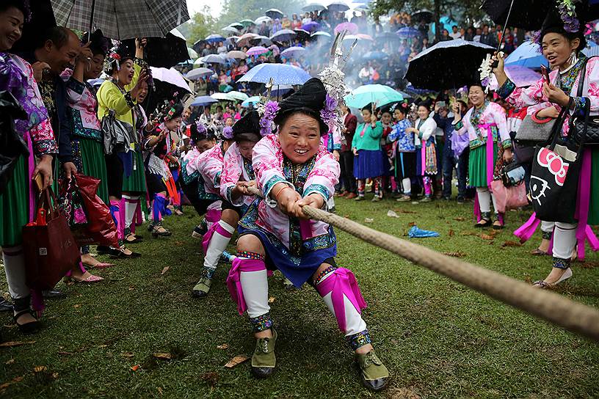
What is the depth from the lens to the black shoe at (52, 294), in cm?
365.4
